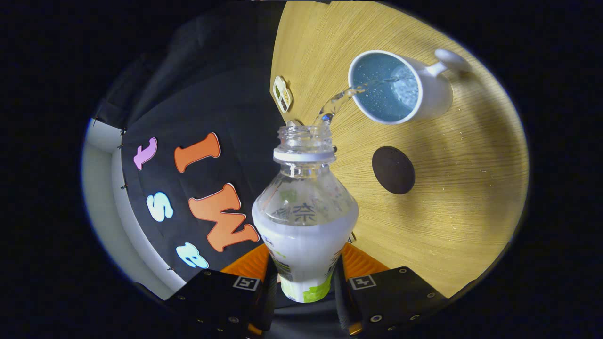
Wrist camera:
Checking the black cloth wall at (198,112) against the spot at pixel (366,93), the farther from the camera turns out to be the black cloth wall at (198,112).
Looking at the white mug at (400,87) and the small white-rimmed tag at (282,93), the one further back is the small white-rimmed tag.
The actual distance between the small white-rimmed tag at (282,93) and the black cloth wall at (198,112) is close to 21.5 inches.
